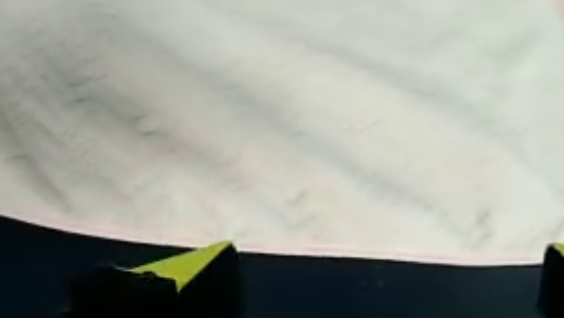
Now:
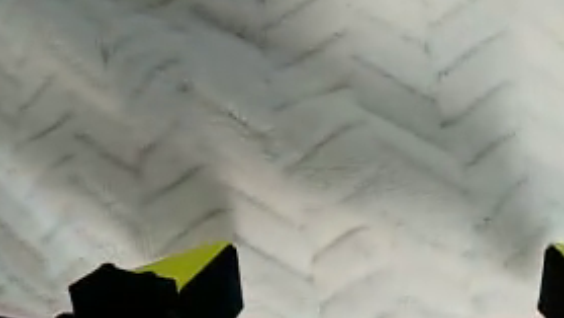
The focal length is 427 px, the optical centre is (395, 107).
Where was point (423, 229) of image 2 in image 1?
[338, 203]
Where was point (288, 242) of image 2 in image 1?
[280, 202]
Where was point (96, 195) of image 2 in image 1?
[186, 173]
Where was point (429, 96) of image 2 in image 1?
[343, 148]
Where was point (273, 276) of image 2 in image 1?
[272, 217]
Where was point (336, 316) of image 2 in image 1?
[298, 240]
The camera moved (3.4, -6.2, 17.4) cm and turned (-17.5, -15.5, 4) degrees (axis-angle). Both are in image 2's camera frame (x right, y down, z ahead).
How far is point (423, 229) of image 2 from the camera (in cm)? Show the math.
Match in image 1: (338, 203)
Lens distortion: small
Corrected for the turn = (338, 203) rotated by (17.5, 15.5, -4) degrees = (457, 70)
Shift in y = 70 - 229 = -159 px
Pixels from centre = 70 - 107 = -37 px
Depth = (focal length * move down - pixels from centre * move ahead) / shift = (427 * (-6.2) - (-37) * 17.4) / (-159) = (-2647.4 - (-643.8)) / (-159) = -2003.6 / (-159) = 12.6 cm
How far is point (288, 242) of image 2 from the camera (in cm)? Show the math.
Match in image 1: (280, 202)
Lens distortion: too large to triangulate
Depth ≈ 12.1 cm
